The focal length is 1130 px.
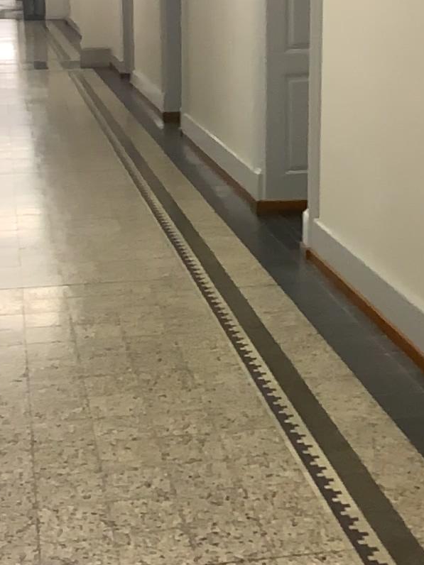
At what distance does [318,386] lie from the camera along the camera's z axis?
13.5 ft

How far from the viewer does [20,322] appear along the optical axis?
4.82 metres

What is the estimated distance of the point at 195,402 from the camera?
13.1ft

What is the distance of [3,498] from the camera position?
3.31 m

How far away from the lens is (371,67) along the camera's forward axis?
4731mm

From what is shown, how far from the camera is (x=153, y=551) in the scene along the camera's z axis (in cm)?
302

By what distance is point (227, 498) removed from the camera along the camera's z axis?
331cm
